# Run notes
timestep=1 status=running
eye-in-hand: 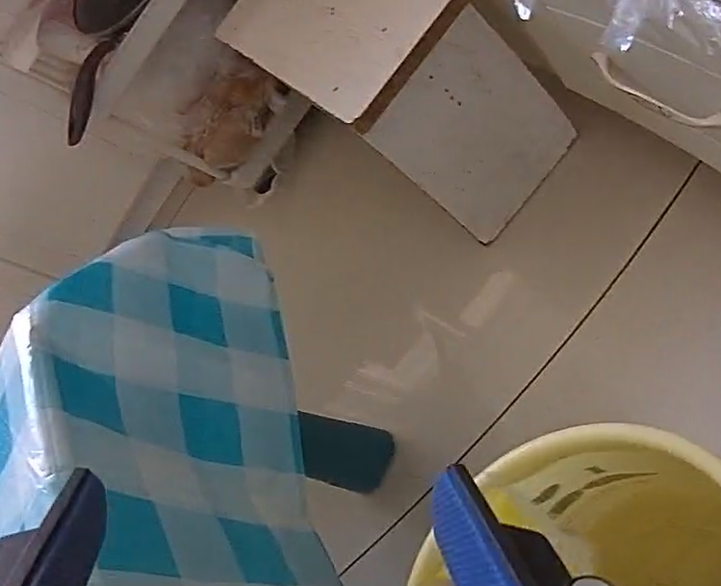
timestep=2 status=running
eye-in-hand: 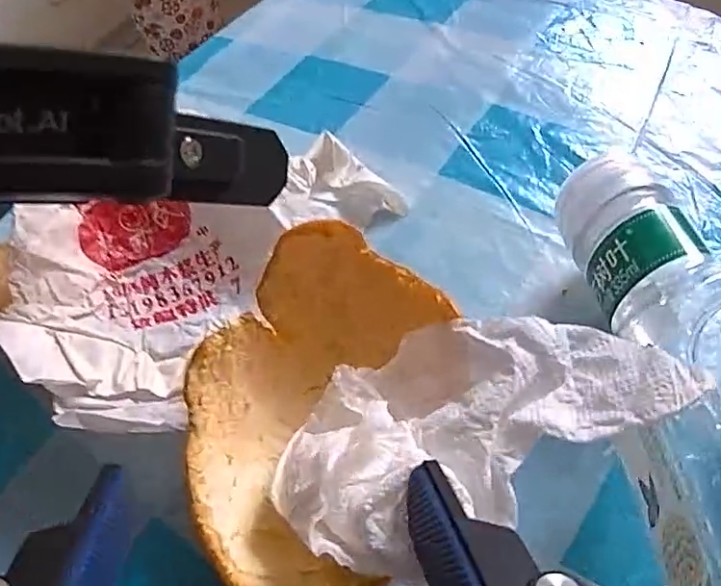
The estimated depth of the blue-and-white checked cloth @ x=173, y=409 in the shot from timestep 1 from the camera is 425 millimeters.
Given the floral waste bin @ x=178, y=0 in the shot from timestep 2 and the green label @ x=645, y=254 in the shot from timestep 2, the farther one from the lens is the floral waste bin.
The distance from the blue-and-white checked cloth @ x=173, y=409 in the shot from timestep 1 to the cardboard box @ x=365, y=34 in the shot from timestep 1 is 365 millimeters.
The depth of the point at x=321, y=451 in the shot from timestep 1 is 588 millimeters.
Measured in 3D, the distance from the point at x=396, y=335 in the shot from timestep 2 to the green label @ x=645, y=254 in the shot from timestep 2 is 74 millimeters.
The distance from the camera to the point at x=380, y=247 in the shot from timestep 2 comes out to 224 millimeters.
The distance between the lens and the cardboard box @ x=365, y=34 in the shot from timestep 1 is 506 millimeters.
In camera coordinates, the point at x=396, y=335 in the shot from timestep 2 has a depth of 165 millimeters.
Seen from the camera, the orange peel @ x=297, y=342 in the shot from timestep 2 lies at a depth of 169 millimeters.
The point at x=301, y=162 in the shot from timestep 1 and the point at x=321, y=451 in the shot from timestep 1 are 501 millimeters apart.
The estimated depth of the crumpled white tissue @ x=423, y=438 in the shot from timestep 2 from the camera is 133 millimeters.
